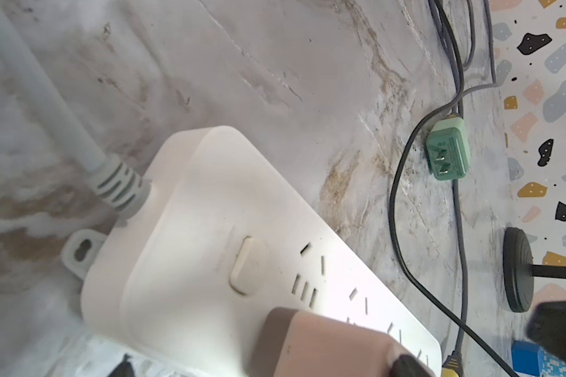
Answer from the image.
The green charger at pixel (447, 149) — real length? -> 2 in.
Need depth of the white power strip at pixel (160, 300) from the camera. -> Somewhere near 4 in.
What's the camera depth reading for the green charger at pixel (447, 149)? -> Close to 12 in.
